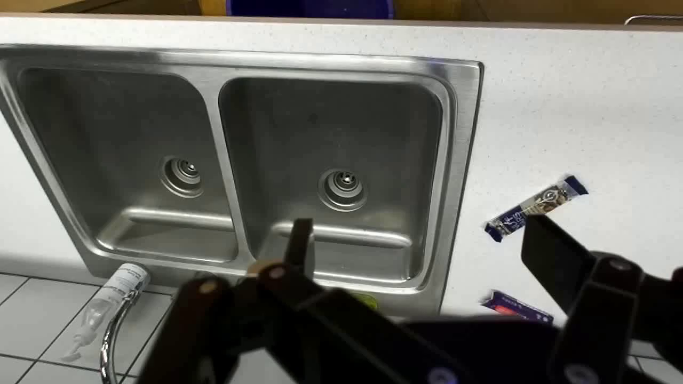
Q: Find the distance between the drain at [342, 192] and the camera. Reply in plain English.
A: Its depth is about 34.1 in.
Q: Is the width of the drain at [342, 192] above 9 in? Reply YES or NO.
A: NO
